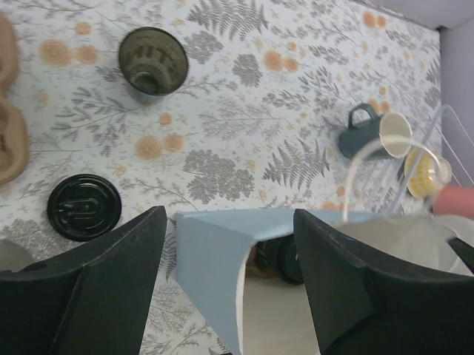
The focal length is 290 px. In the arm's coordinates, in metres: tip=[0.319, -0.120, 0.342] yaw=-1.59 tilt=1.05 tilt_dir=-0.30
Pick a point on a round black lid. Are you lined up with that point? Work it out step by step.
Round black lid: pixel (84, 205)
Spot straight below the gripper: (139, 211)
Gap right in the image ≈ -0.075 m
Gap up in the image ≈ 0.008 m
Image right, in the arm's axes = (cos(yaw), sin(yaw)) = (cos(-1.59), sin(-1.59)) = (-0.019, -1.000)
Image up, in the arm's axes = (-sin(yaw), cos(yaw)) = (1.000, -0.019)
Move = gap right × image right + gap up × image up = -0.075 × (-0.019, -1.000) + 0.008 × (1.000, -0.019) = (0.009, 0.075) m
Goal = tip + move = (0.319, -0.120) + (0.009, 0.075) = (0.328, -0.045) m
Length of the move = √(0.009² + 0.075²) = 0.076 m
Lined up (within 0.02 m)? 0.076 ≥ 0.02, so no
